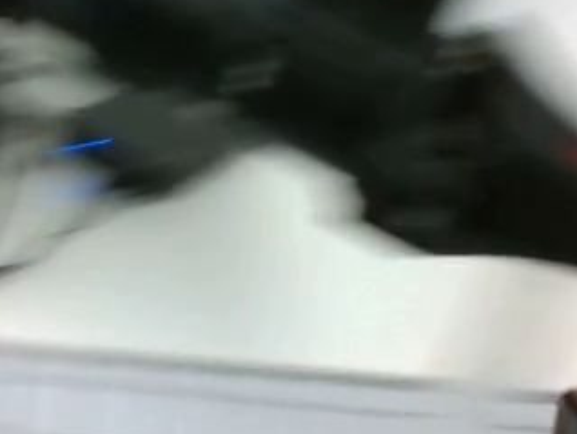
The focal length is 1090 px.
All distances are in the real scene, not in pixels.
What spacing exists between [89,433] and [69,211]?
0.226m

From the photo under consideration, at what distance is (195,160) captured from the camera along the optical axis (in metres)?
0.868

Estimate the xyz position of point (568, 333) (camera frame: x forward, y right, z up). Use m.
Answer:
(0.833, 0.203, -0.084)

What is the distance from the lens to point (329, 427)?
0.693m

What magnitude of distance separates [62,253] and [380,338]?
0.230 metres

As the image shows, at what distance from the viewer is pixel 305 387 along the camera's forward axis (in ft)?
2.359

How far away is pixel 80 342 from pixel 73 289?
0.054m

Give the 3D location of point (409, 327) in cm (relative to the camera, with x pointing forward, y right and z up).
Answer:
(79.2, 8.5, -7.8)

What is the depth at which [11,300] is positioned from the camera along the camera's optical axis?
2.325ft

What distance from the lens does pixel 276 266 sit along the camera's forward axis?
32.34 inches

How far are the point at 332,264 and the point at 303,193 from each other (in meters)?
0.102

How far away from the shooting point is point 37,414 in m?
0.636

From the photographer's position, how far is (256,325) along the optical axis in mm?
756

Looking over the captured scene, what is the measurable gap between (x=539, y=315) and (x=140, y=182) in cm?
31.9

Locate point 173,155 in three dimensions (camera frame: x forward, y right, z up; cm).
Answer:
(86.2, -9.1, 4.9)

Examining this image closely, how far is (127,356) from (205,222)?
18.1 cm

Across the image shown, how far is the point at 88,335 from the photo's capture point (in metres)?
0.703

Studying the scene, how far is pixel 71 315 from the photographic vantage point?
2.340 ft
